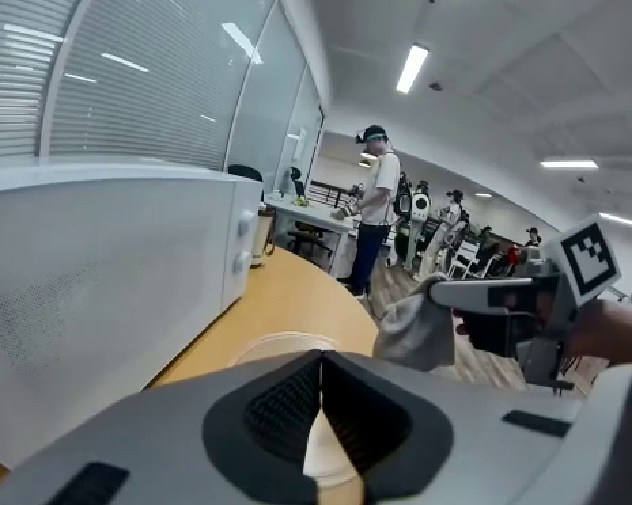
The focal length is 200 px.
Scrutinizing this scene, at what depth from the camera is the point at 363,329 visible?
1.502 feet

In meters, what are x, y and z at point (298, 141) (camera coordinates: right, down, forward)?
(-0.250, -1.569, 2.697)

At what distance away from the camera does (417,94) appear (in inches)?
126.07

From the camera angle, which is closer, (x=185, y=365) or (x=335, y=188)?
(x=185, y=365)

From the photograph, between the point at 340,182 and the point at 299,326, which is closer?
the point at 299,326

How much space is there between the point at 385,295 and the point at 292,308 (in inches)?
83.76

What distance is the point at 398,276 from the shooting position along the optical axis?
310.9cm

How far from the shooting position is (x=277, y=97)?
1.66 metres

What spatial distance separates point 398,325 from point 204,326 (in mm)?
296

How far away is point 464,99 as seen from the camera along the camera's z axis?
2.73 meters

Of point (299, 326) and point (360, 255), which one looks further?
point (360, 255)

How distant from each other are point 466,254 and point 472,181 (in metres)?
1.82

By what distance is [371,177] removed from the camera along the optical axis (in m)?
1.72

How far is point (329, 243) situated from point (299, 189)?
2.952 feet

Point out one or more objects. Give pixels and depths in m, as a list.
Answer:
- cloth (415, 330): 0.209 m
- plate (275, 348): 0.341 m

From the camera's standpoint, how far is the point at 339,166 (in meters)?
4.40

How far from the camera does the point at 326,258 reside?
2.86 m

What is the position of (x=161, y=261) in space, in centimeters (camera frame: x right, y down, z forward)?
(-16.2, 0.9, 18.6)
